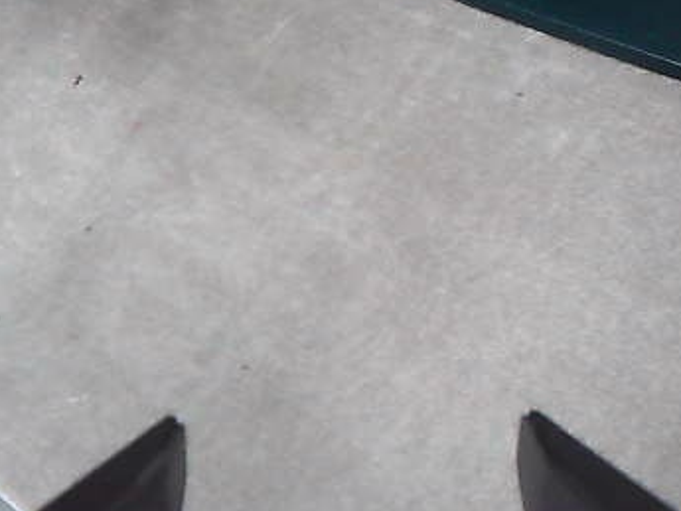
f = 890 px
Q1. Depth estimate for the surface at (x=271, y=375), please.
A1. about 31.9cm

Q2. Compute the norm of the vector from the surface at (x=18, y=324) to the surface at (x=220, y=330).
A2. about 8.8cm

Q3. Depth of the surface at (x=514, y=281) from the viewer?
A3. about 30.6cm

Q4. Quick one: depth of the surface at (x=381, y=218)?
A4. about 33.0cm

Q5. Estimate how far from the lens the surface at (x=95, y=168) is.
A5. about 37.9cm

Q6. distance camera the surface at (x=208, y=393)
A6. about 32.3cm

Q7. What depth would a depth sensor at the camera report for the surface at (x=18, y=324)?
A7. about 35.9cm

